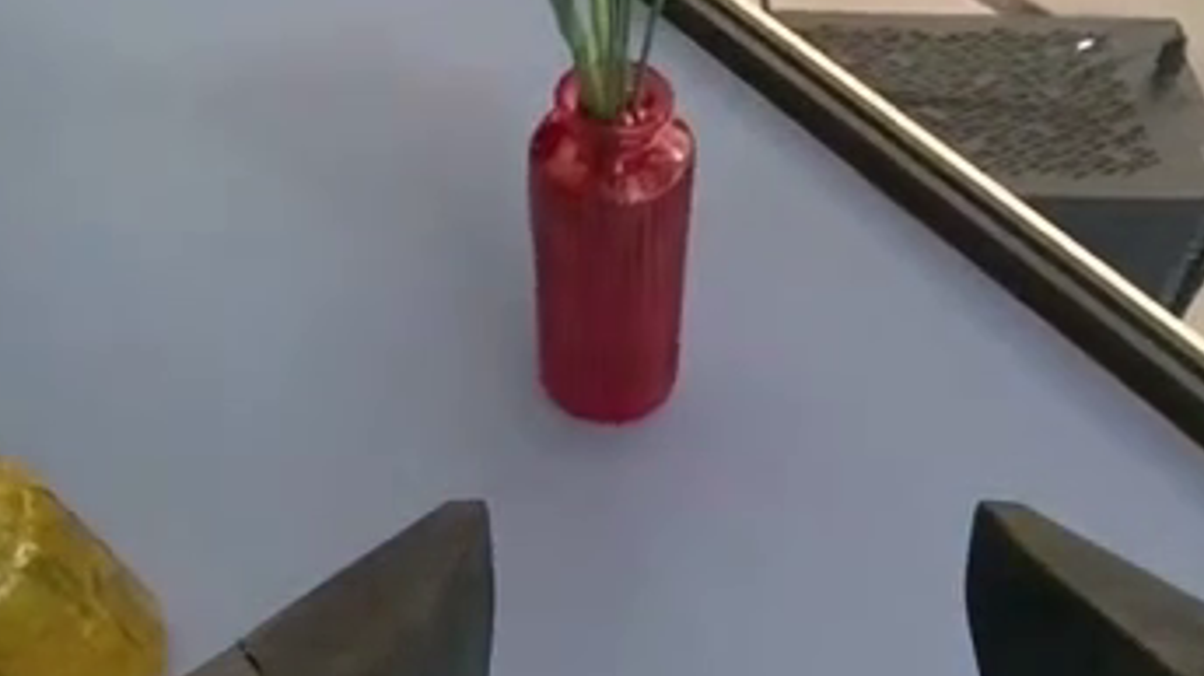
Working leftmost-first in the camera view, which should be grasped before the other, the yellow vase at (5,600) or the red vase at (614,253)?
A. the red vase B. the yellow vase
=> B.
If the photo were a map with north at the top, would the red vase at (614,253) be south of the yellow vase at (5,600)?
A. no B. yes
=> A.
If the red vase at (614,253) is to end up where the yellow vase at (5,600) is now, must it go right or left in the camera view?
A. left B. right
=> A.
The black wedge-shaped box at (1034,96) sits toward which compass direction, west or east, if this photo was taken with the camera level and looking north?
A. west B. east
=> B.
